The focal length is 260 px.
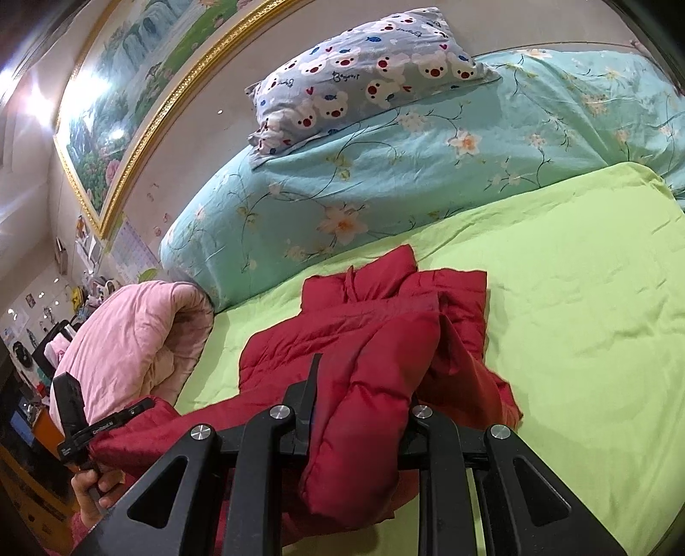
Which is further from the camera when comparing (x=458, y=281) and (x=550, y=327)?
(x=458, y=281)

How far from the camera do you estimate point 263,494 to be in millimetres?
45

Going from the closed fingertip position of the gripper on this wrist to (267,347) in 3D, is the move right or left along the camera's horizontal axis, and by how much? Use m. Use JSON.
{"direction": "left", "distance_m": 0.148}

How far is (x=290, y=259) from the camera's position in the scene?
674 millimetres

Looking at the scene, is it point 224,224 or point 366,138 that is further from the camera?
point 224,224

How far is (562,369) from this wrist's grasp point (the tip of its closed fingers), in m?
0.259

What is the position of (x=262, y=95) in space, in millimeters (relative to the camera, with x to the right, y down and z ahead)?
(-214, -498, 503)

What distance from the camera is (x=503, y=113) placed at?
392mm

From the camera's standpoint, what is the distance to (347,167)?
0.513 metres

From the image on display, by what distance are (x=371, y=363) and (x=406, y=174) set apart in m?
0.494

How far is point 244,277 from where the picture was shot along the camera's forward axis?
73.4 centimetres

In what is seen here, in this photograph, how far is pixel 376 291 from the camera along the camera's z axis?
0.475 m

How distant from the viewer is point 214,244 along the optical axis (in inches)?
26.64

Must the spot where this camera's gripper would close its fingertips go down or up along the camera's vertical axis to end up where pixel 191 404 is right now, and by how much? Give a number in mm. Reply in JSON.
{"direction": "down", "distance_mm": 275}

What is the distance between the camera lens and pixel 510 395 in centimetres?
21.9

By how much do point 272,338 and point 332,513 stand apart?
0.435m

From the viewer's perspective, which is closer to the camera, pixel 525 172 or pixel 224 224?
pixel 525 172

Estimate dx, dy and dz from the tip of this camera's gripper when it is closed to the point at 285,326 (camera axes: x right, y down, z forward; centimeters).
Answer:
(-11.2, 2.4, 33.7)

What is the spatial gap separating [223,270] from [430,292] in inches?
24.65

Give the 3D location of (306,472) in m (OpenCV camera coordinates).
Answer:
(-0.012, 0.054, 0.064)

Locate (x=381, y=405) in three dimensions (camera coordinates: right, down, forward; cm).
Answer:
(1.1, 3.6, 7.8)

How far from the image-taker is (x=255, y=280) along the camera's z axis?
73.6 centimetres

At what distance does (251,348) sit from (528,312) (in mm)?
488

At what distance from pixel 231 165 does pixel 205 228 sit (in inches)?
7.57

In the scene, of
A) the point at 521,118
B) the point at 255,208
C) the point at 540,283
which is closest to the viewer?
the point at 540,283

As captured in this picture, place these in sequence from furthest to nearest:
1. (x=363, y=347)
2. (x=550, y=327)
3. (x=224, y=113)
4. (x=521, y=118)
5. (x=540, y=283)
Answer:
1. (x=224, y=113)
2. (x=521, y=118)
3. (x=540, y=283)
4. (x=550, y=327)
5. (x=363, y=347)

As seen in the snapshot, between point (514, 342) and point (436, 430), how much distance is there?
0.936 feet
